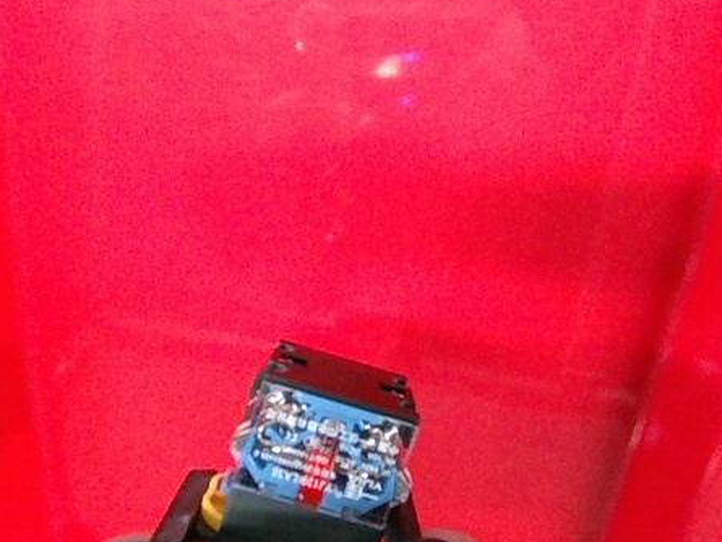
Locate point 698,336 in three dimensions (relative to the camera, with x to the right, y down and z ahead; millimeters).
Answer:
(100, 20, 188)

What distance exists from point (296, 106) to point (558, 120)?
7.5cm

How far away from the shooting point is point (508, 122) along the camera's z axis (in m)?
0.181

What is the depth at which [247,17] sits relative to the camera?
17.7cm

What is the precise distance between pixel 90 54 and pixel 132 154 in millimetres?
31

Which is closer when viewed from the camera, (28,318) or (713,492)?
(713,492)

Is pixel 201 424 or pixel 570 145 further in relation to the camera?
pixel 201 424

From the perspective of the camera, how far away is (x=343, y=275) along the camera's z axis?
20.1 centimetres

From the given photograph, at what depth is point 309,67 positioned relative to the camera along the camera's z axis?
18.0 cm

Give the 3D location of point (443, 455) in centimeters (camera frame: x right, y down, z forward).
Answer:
(2.9, 6.5, 22.1)

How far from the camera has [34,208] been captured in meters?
0.203

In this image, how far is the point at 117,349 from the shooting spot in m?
0.219

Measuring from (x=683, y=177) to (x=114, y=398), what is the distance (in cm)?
20.2

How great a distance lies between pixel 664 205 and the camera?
18.5 cm

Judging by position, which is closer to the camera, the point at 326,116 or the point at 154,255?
the point at 326,116

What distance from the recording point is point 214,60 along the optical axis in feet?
0.596

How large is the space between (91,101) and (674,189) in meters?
0.174

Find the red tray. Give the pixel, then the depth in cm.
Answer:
(349,141), 18.7 cm
